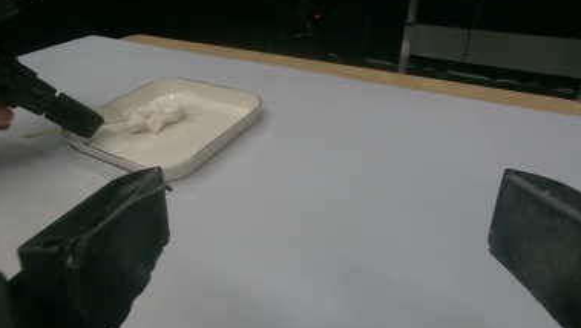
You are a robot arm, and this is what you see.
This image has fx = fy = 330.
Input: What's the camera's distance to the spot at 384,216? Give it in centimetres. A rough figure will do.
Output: Maybe 23cm.
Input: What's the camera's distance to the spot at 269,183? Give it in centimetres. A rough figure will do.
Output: Maybe 27cm.
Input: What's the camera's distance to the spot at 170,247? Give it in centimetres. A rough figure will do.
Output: Maybe 21cm.
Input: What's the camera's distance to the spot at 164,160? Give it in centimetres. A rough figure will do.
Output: Maybe 29cm.
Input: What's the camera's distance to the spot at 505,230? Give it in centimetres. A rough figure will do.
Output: Maybe 8cm.
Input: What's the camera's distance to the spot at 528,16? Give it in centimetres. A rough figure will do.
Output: Maybe 138cm.
